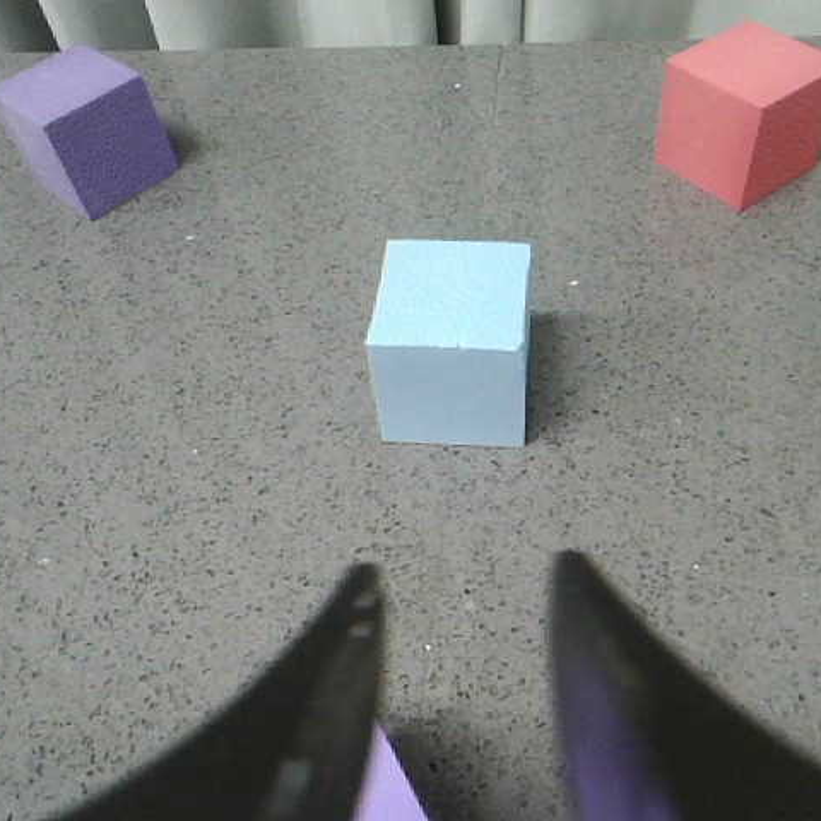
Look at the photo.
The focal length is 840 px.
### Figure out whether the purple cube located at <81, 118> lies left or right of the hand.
left

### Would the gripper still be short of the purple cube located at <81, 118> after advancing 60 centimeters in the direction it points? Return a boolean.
False

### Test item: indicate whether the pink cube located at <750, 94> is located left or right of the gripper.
right

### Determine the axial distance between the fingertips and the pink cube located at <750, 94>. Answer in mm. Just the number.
321

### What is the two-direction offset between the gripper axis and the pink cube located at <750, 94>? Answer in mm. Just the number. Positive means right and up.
[127, 61]

